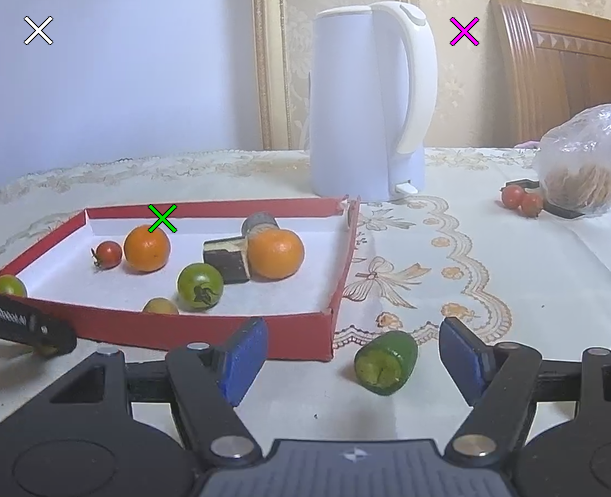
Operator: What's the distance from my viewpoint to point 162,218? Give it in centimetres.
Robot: 43 cm, roughly.
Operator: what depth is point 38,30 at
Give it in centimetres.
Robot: It's about 91 cm away.
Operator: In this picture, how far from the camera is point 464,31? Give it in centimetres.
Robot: Close to 94 cm.
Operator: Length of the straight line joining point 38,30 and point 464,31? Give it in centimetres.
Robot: 124 cm
